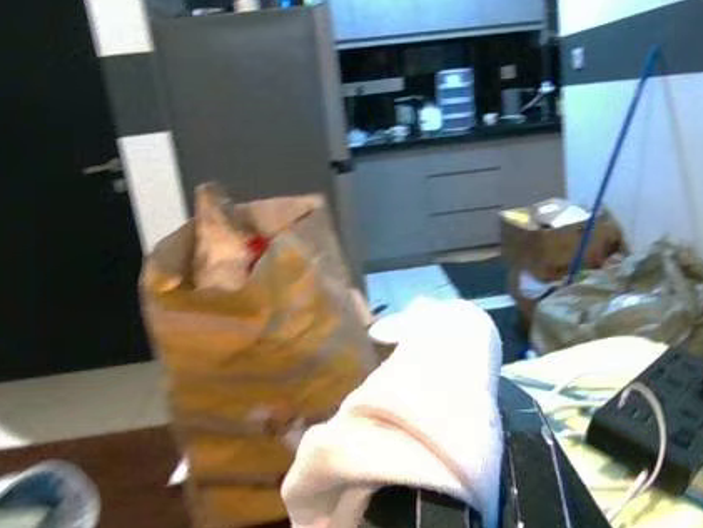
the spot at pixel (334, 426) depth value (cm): 8.3
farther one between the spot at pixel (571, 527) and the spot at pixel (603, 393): spot at pixel (603, 393)
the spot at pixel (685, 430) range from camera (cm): 52.8
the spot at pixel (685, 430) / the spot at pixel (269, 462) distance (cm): 34.7
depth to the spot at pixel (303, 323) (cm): 52.9
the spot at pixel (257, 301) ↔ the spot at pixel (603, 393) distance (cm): 37.8
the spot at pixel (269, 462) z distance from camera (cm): 57.0
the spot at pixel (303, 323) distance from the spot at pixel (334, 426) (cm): 44.8
